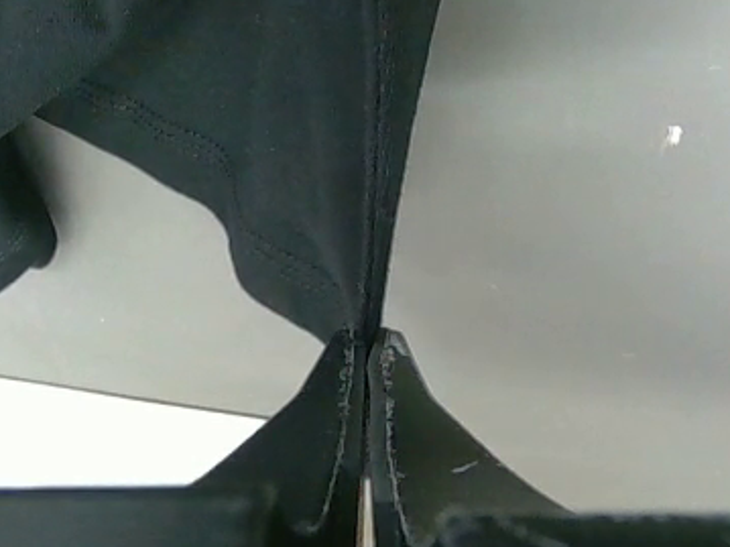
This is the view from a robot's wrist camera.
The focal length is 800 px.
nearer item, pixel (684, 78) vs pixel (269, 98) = pixel (684, 78)
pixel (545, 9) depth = 16 cm
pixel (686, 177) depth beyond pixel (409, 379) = 5 cm
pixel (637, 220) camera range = 19 cm
